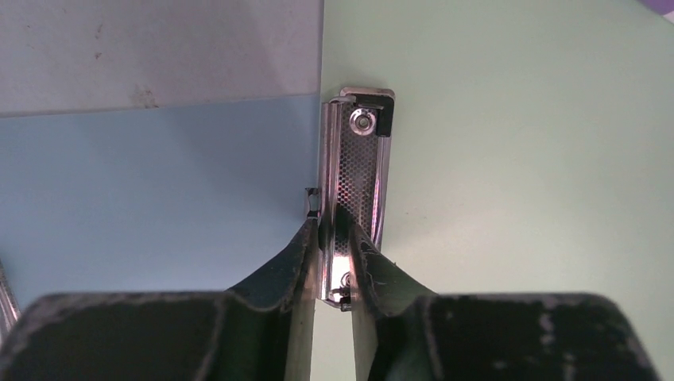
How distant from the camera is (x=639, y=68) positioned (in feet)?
0.449

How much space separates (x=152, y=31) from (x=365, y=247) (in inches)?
4.70

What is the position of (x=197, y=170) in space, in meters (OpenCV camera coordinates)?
(-0.062, -0.009, 0.150)

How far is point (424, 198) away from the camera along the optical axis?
0.152m

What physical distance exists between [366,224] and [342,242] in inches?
0.54

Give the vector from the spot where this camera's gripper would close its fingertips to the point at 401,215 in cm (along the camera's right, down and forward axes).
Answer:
(3.0, -0.7, 0.5)

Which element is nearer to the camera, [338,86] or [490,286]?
[338,86]

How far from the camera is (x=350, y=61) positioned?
0.137m

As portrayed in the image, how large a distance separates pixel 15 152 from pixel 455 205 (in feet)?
0.640

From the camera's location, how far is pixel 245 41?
5.35 inches

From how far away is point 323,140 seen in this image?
0.142m

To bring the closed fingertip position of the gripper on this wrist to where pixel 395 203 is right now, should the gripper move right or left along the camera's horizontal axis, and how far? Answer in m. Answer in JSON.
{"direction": "right", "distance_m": 0.027}

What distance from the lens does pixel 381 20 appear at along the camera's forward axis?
0.133m

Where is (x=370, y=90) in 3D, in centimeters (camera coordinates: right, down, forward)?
(1.3, -4.1, 13.8)

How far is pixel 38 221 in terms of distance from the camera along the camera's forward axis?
0.513 ft

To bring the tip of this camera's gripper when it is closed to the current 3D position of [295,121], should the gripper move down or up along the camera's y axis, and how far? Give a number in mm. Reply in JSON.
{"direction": "up", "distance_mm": 47}

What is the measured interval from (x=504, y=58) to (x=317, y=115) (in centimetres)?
7.9

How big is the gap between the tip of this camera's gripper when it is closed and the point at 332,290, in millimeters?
29

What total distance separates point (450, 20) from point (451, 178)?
64mm

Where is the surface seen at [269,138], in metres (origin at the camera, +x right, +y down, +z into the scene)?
(-0.029, -0.023, 0.146)

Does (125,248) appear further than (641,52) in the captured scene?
Yes

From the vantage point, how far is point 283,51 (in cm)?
13.7

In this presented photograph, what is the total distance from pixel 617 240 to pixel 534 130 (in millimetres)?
69

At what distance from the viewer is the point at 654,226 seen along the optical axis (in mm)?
156
